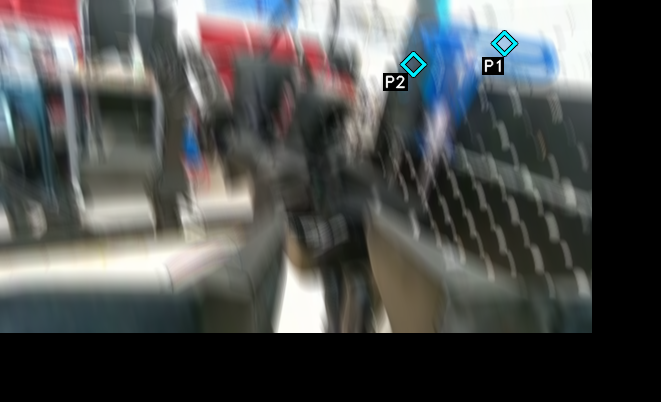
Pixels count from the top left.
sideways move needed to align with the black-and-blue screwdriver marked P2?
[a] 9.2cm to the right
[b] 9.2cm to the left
a
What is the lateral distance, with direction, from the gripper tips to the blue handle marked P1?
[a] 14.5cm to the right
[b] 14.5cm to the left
a
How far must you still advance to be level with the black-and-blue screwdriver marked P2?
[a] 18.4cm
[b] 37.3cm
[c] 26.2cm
a
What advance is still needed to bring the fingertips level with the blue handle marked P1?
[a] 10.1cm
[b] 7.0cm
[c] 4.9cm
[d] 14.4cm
d
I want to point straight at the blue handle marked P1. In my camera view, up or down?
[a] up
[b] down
a
